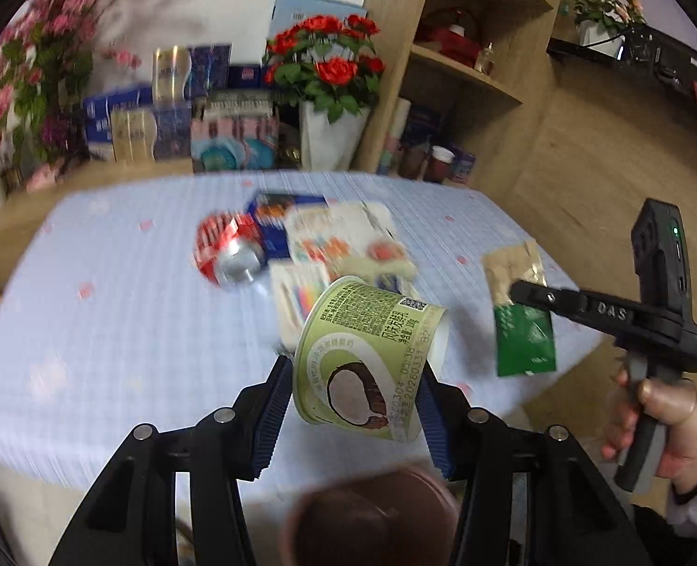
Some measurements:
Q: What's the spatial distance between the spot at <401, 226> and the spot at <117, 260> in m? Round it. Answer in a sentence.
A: As the crow flies, the spot at <401, 226> to the spot at <117, 260> is 0.49 metres.
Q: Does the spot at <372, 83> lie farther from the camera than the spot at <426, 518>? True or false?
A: true
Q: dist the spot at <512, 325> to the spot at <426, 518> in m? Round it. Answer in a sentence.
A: The vector from the spot at <512, 325> to the spot at <426, 518> has a length of 0.40 metres.
